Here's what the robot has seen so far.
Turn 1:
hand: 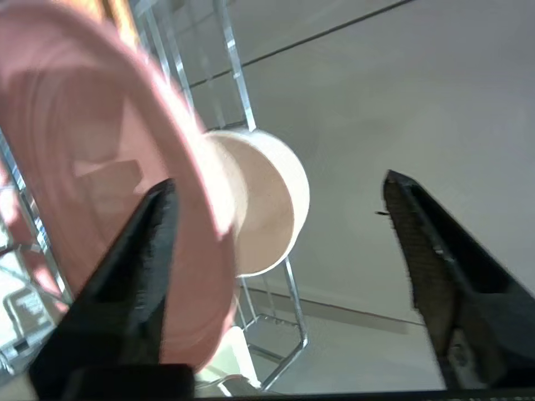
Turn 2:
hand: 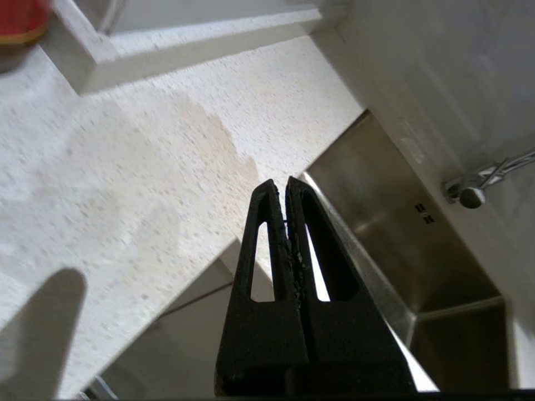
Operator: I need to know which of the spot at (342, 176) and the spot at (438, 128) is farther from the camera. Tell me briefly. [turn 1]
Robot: The spot at (342, 176).
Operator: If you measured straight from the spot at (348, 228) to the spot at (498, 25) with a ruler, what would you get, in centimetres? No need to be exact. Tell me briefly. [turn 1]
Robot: About 22 cm.
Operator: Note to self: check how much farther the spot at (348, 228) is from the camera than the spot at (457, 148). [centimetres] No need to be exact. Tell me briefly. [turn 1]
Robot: Around 9 cm, I think.
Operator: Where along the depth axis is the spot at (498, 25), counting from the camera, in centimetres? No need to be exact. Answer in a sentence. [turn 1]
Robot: That's 26 cm.
